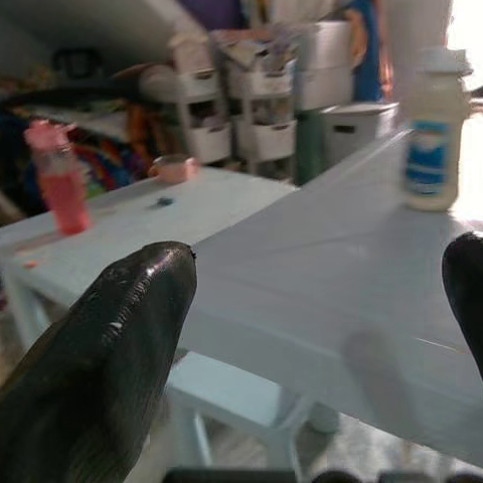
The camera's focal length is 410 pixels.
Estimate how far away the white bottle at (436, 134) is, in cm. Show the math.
Physical size ≈ 14.1 cm
Opposite edges: (429, 209), (445, 47)
Size in the image = sqrt((445 - 429)^2 + (209 - 47)^2) = 163 px
Depth = focal length * physical size / size in the image = 410 * 14.1 / 163 = 35.5 cm
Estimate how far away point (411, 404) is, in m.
0.203
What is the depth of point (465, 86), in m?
0.359
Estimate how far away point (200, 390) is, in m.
0.793
